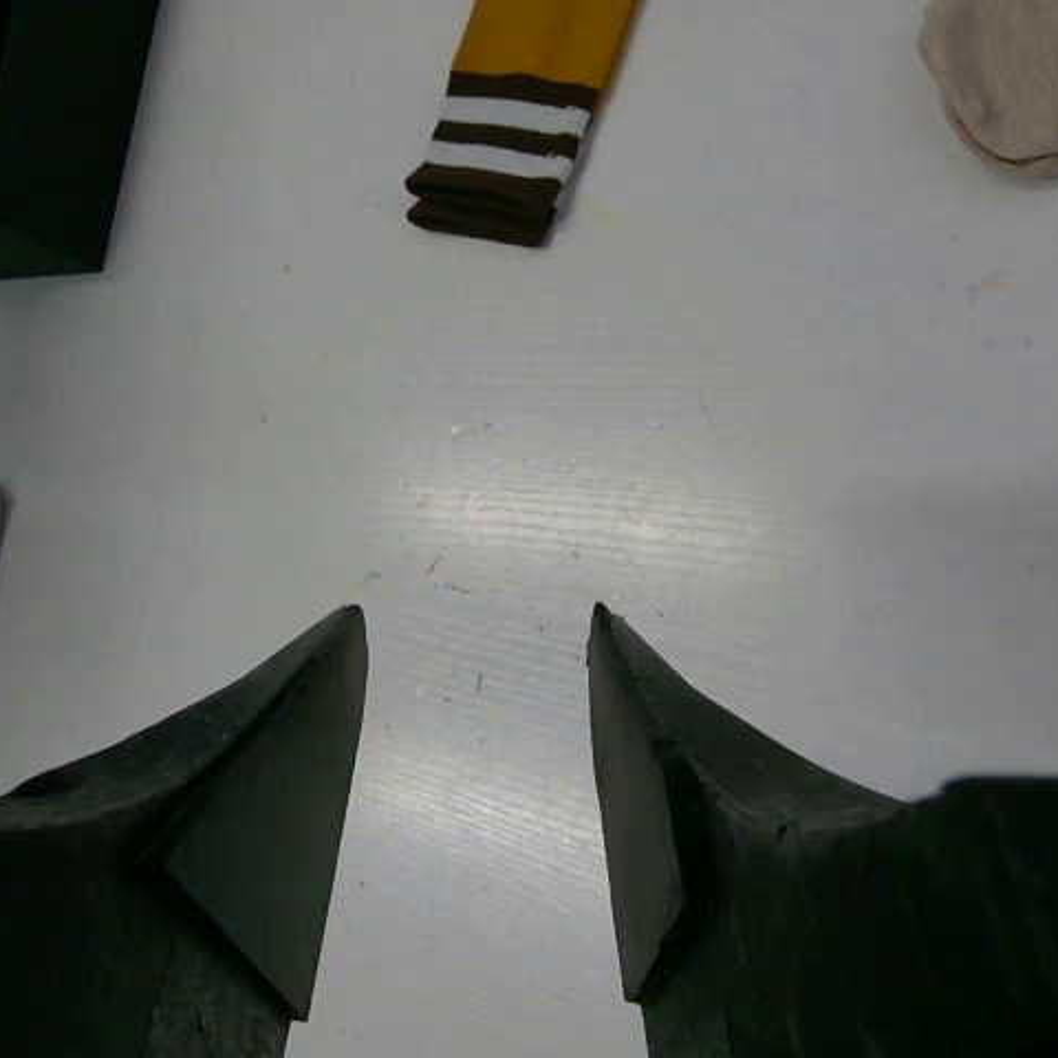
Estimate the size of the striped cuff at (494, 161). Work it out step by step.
Physical size ≈ 7.0 cm
Edge pixels: (469, 234), (524, 76)
Size in pixels = sqrt((524 - 469)^2 + (234 - 76)^2) = 167 px
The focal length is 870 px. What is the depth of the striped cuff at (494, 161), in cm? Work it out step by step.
Depth = focal length * physical size / size in pixels = 870 * 7.0 / 167 = 36.5 cm
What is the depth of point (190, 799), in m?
0.072
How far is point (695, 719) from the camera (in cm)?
9.6
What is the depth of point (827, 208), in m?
0.303
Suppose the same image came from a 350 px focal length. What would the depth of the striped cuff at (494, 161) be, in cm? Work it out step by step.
Depth = focal length * physical size / size in pixels = 350 * 7.0 / 167 = 14.7 cm
